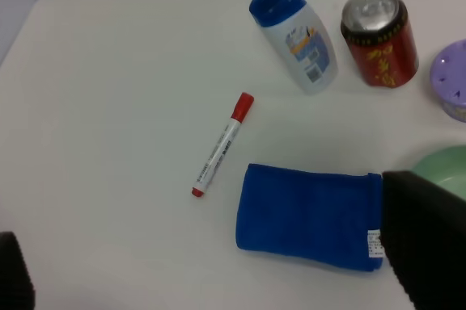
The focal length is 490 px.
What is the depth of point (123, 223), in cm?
70.1
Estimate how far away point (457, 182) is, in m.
0.51
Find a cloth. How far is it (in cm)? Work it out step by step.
Position in the image: (313, 216)
Edges: (308, 259), (315, 173)
Apparent size = √((315 − 308)² + (259 − 173)²) = 86 px
Real size ≈ 10.0 cm
Depth = focal length × real size ÷ apparent size = 490 × 10.0 ÷ 86 = 57.0 cm
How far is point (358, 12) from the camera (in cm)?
53.8
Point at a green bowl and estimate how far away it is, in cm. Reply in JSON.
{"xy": [463, 169], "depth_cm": 51.2}
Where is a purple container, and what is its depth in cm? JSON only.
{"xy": [463, 68], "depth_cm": 52.5}
